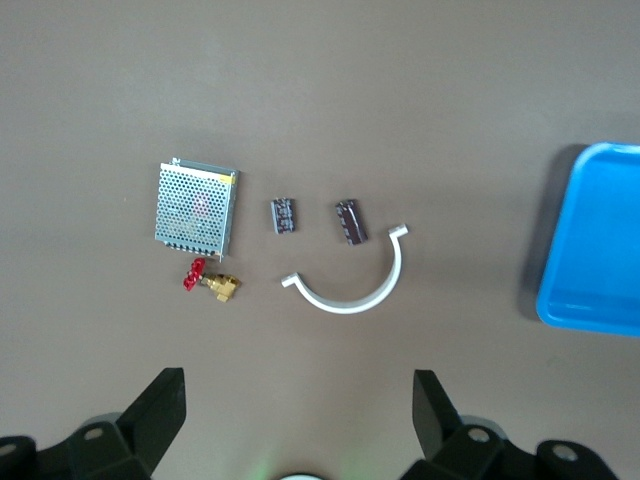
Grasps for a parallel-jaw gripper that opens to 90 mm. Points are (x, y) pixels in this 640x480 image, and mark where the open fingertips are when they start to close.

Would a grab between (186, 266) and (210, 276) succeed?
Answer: Yes

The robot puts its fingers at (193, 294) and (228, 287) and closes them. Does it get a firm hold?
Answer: No

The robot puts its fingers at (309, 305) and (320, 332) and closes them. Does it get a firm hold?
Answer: No

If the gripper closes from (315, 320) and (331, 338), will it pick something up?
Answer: No

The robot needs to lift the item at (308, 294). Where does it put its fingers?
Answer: [[367, 283], [375, 311]]

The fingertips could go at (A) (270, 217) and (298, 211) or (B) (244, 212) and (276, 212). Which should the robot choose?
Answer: A

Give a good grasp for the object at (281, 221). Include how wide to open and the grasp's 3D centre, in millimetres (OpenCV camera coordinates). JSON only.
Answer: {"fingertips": [[268, 215], [300, 213]], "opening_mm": 48, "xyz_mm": [-57, -43, 564]}

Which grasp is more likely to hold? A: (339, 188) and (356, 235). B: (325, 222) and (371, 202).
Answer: B

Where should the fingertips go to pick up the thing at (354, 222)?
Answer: [[336, 226], [366, 215]]

